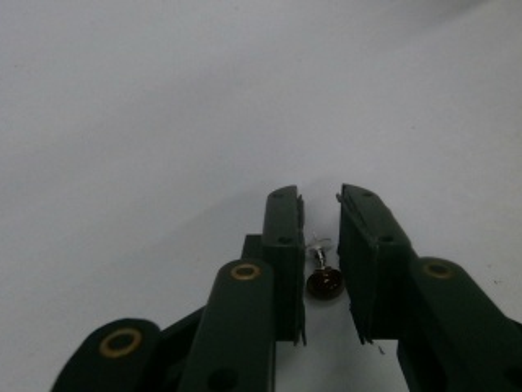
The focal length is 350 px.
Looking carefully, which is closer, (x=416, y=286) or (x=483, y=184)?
(x=416, y=286)

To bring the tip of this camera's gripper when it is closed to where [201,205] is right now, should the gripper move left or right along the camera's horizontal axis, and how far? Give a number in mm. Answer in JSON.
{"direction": "left", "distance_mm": 37}

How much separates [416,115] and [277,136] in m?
0.055

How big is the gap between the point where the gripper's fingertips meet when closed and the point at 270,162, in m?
0.026

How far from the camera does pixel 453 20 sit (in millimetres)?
154

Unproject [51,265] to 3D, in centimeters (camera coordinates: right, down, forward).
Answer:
(-6.4, 2.1, 11.1)

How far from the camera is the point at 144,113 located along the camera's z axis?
0.134 meters

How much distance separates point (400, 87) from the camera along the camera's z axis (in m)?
0.138

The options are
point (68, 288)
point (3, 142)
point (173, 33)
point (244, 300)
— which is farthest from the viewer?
point (173, 33)

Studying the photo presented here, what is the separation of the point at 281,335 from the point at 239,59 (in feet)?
0.363

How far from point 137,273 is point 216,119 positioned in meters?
0.060

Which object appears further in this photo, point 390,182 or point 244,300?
point 390,182

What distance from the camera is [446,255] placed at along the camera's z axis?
110mm

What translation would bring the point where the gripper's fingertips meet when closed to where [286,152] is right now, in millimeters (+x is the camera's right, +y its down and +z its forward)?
(-8, -22, 15)

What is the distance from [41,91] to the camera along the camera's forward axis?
0.455ft

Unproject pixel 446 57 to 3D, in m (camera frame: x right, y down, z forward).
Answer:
(0.079, -0.059, 0.145)

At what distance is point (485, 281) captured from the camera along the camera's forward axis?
10.6cm

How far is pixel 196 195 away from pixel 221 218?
12 millimetres

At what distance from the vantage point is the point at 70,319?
10.4cm

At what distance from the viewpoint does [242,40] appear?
0.490ft

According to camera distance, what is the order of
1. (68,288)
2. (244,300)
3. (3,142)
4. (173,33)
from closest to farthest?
1. (244,300)
2. (68,288)
3. (3,142)
4. (173,33)

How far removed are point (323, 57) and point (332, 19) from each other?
24 millimetres

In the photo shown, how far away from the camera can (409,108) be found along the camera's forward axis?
134 mm

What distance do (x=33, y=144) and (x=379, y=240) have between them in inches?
4.84

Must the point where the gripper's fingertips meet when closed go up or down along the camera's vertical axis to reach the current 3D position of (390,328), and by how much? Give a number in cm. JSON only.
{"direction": "down", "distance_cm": 2.2}

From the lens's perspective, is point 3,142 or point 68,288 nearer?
point 68,288

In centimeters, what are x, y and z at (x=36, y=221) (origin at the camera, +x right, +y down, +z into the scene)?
(-7.2, 0.8, 11.7)
